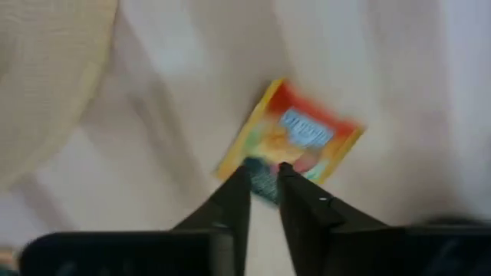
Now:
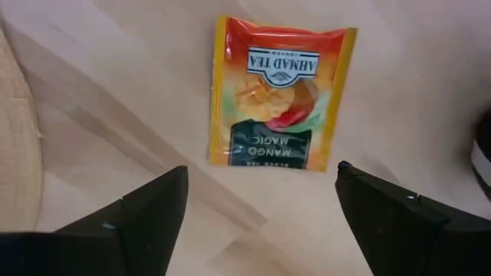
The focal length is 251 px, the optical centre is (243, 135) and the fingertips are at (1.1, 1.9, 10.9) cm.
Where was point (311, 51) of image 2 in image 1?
[330, 129]
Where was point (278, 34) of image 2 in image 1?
[312, 108]
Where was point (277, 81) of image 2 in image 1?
[296, 138]
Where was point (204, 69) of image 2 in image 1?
[246, 106]
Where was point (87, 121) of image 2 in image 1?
[137, 103]
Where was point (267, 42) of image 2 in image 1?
[302, 110]
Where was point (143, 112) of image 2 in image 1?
[183, 116]
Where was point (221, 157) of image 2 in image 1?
[224, 174]
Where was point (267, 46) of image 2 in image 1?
[300, 112]
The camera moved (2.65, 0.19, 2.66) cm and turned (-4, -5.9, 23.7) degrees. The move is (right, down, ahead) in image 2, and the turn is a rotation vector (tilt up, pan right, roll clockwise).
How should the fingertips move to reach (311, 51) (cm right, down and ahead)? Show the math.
Same point in image 1: (330, 129)
Lens distortion: small
Without the rotation = (330, 129) rotated by (4, 5.9, -23.7) degrees = (346, 70)
Shift in x = 346 − 311 = 35 px
Pixels from centre = 346 − 243 = 103 px
Depth = (focal length × move right − pixels from centre × move ahead) / shift = (251 × 2.65 − 103 × 2.66) / 35 = (665.15 − 273.98) / 35 = 391.17 / 35 = 11.2 cm
Right of the camera = (x − centre x) × depth / focal length = (311 − 243) × 11.2 / 251 = 3.0 cm
Down from the camera = (y − centre y) × depth / focal length = (51 − 135) × 11.2 / 251 = -3.7 cm
Offset = (right, down, depth) − fingertips = (3.0, -3.7, 11.2) − (1.1, 1.9, 10.9) = (1.9, -5.6, 0.3) cm
Between the fingers? no
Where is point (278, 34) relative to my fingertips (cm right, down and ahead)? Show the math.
Same point in image 1: (312, 108)
Lens distortion: small
Without the rotation = (312, 108) rotated by (4, 5.9, -23.7) degrees = (320, 57)
Shift in x = 320 − 278 = 42 px
Pixels from centre = 320 − 243 = 77 px
Depth = (focal length × move right − pixels from centre × move ahead) / shift = (251 × 2.65 − 77 × 2.66) / 42 = (665.15 − 204.82) / 42 = 460.33 / 42 = 11.0 cm
Right of the camera = (x − centre x) × depth / focal length = (278 − 243) × 11.0 / 251 = 1.5 cm
Down from the camera = (y − centre y) × depth / focal length = (34 − 135) × 11.0 / 251 = -4.4 cm
Offset = (right, down, depth) − fingertips = (1.5, -4.4, 11.0) − (1.1, 1.9, 10.9) = (0.4, -6.3, 0.1) cm
Between the fingers? no
